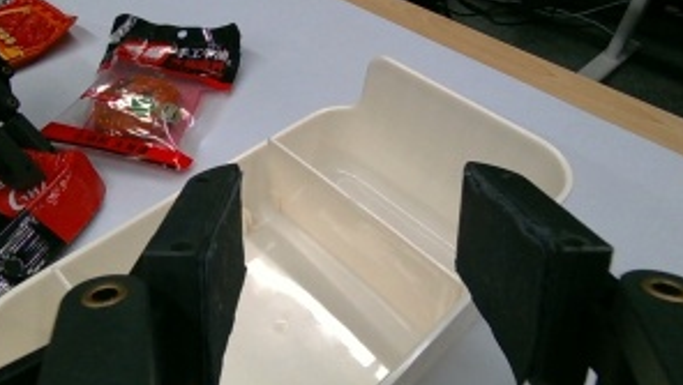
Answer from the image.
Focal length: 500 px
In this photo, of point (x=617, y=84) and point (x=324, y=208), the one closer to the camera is point (x=324, y=208).
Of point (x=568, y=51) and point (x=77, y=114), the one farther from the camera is point (x=568, y=51).
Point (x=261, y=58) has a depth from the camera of 42.2 centimetres.
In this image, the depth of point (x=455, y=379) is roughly 24.8 centimetres.
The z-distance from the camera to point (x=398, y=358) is 24.8 centimetres.
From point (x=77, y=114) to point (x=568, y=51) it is 167.8 centimetres.
